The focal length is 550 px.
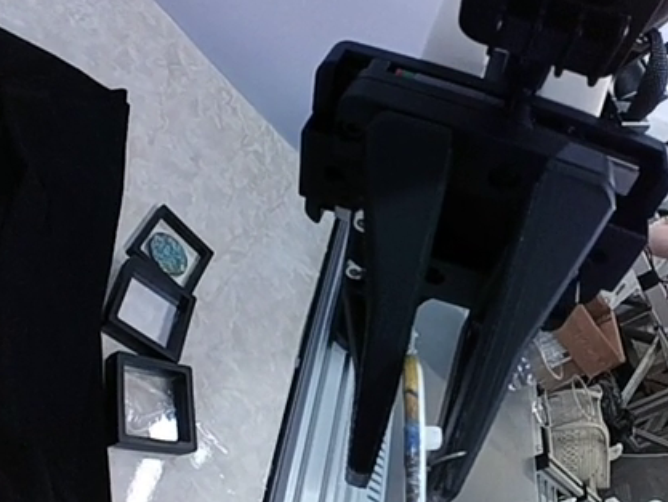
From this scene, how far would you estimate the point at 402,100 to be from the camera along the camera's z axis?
0.444ft

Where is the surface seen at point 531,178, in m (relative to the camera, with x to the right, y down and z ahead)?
(0.049, -0.018, 0.133)

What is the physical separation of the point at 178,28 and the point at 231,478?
53.8 centimetres

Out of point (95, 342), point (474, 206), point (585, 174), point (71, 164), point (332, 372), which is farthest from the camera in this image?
point (332, 372)

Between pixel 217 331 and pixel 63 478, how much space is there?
0.707ft

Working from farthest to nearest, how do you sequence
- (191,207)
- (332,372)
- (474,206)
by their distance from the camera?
1. (332,372)
2. (191,207)
3. (474,206)

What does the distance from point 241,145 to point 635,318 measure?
12.504 ft

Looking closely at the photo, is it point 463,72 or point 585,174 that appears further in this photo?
point 463,72

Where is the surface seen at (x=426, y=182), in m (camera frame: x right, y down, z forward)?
(0.021, -0.016, 0.126)

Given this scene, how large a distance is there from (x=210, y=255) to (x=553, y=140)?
435 mm

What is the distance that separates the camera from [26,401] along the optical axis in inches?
12.63

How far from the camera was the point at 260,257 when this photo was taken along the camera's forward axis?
0.602 m

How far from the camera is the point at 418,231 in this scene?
0.122 m

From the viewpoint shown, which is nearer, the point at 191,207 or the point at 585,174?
the point at 585,174

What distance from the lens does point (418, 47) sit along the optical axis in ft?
2.253

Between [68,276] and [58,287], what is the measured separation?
0.51 inches

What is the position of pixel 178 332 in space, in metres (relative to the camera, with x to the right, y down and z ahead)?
(-0.129, 0.067, 0.451)

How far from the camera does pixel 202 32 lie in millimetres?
712

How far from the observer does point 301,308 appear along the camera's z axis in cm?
61.5

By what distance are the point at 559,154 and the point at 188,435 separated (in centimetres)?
36.5

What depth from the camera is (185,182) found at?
1.847ft

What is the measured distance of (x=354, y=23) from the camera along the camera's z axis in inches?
26.76

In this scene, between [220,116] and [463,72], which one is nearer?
[463,72]
